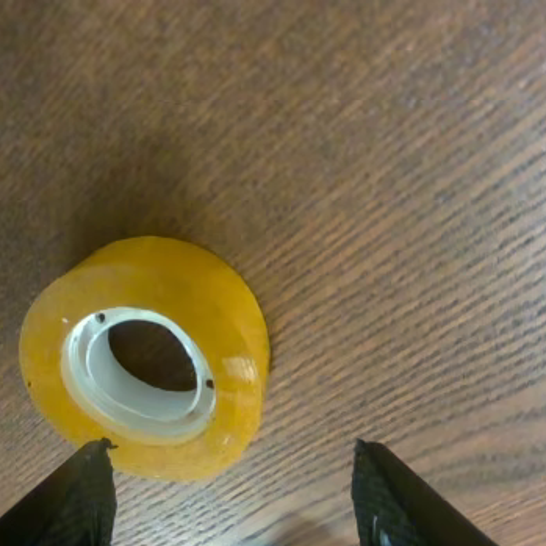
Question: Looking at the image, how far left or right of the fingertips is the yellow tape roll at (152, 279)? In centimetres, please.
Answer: Left by 1.7 centimetres

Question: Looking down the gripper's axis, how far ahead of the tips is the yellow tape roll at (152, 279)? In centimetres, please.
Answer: ~2.2 centimetres

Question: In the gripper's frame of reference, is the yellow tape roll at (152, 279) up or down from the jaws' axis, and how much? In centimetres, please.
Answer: Up by 2.8 centimetres

